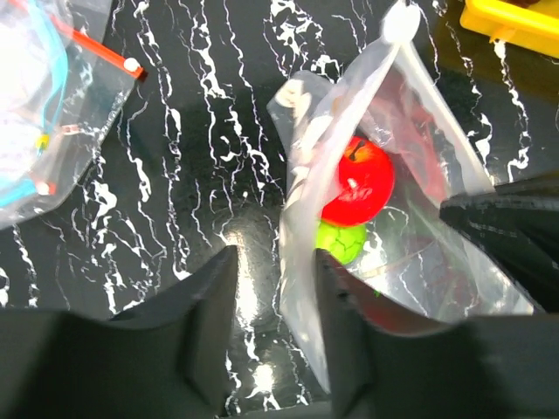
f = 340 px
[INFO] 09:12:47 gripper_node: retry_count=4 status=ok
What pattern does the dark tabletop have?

White marble-like veins

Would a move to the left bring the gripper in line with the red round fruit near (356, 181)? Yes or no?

No

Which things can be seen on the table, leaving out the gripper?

Clear plastic bags, red and green round items, a yellow container

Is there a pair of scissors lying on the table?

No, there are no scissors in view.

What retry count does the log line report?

The log line reports a retry count of 4.

